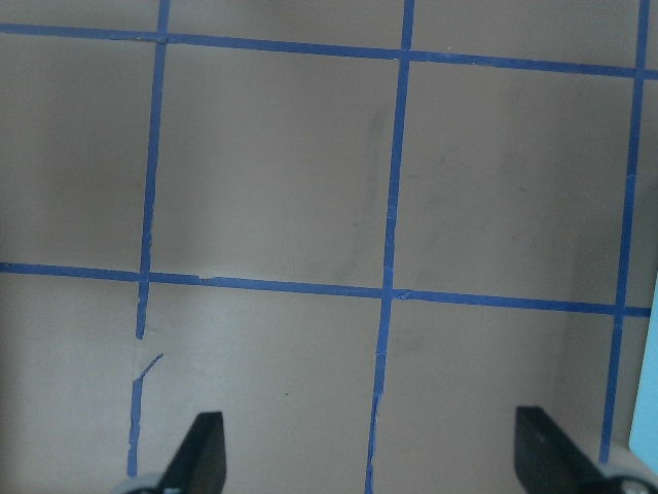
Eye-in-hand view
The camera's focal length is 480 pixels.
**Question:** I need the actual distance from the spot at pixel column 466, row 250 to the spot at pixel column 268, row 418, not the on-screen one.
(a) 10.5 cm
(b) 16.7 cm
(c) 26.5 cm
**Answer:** c

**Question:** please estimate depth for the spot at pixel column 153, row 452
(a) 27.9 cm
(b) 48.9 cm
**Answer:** b

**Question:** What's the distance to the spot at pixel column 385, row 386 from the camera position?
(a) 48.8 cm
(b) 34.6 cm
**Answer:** a

